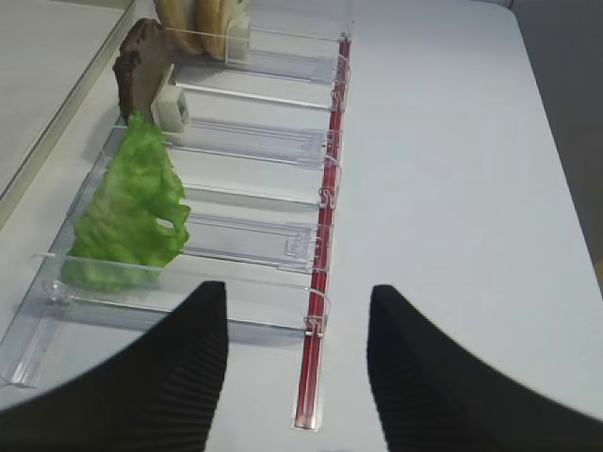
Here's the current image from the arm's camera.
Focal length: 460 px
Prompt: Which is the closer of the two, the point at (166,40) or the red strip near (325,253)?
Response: The red strip near (325,253), by the look of it.

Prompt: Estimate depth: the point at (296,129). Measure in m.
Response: Its depth is about 0.412 m.

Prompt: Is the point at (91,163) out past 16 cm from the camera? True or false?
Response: True.

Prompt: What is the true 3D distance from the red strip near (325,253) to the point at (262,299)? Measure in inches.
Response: 2.2 in or so.

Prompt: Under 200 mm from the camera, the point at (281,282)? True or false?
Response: False.

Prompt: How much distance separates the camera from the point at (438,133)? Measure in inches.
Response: Approximately 16.6 in.

